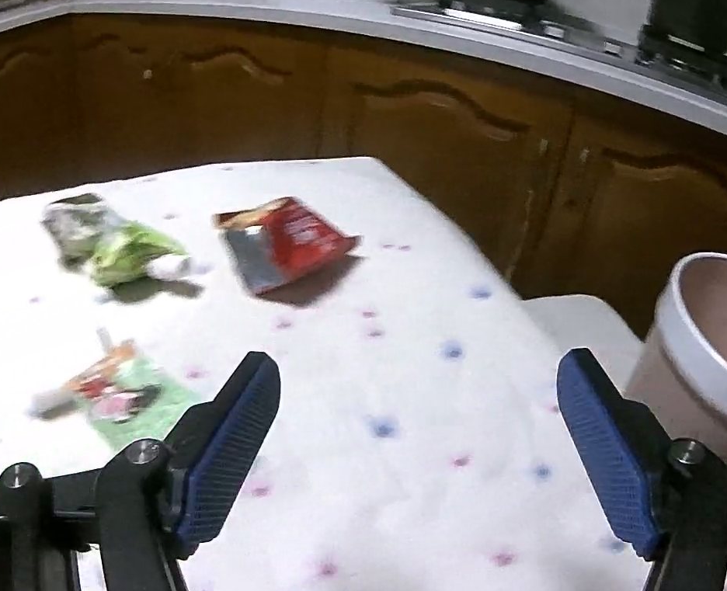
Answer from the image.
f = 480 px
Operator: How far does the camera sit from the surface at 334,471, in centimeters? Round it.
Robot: 23 centimeters
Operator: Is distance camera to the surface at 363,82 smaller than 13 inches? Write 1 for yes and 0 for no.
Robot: 0
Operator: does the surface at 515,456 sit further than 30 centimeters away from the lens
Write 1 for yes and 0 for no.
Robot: 0
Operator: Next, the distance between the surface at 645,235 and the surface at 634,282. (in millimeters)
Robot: 98 millimeters
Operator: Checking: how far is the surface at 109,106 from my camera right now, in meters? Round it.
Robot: 1.12 meters
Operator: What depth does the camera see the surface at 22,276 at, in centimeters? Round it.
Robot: 31 centimeters
